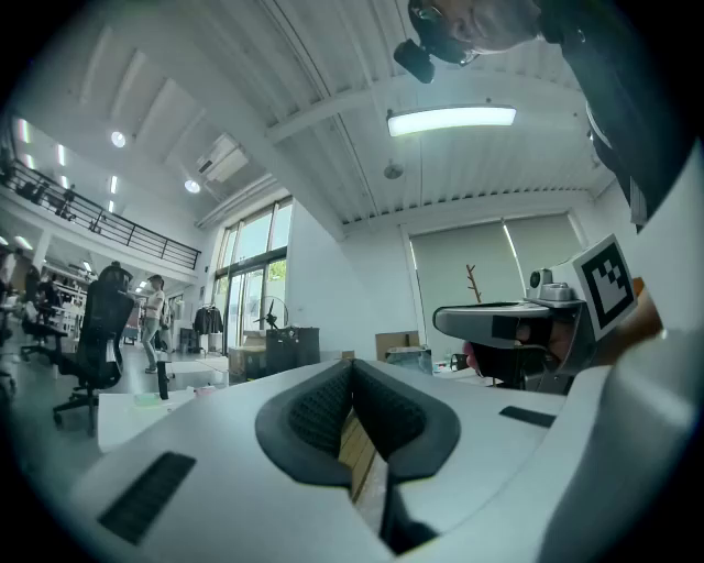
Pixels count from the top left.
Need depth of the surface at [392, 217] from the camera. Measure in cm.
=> Approximately 290.9 centimetres
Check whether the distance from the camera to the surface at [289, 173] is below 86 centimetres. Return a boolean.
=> False
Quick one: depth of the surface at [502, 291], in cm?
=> Approximately 217.5 centimetres
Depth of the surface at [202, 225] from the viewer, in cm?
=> Approximately 565.0 centimetres
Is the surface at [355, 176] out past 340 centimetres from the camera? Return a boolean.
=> False
